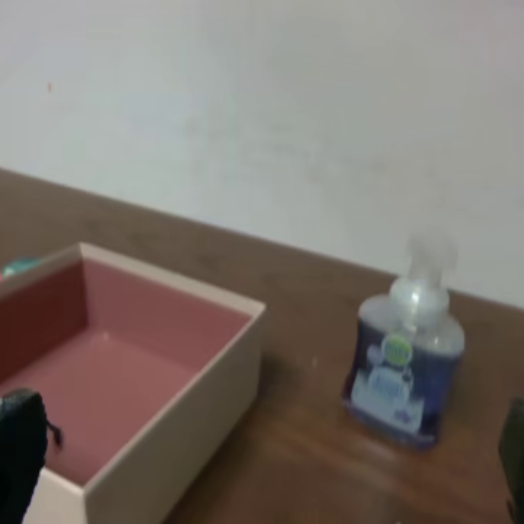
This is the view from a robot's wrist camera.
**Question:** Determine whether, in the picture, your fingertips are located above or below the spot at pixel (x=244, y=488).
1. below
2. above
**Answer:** 2

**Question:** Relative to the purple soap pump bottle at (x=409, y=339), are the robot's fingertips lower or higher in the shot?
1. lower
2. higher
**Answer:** 1

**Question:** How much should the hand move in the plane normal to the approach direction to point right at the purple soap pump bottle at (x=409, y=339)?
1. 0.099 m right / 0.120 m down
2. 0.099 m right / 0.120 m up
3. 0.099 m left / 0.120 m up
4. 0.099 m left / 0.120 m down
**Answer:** 1

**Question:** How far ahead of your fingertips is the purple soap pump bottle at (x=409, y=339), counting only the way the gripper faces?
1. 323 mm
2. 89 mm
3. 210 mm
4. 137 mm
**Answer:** 3

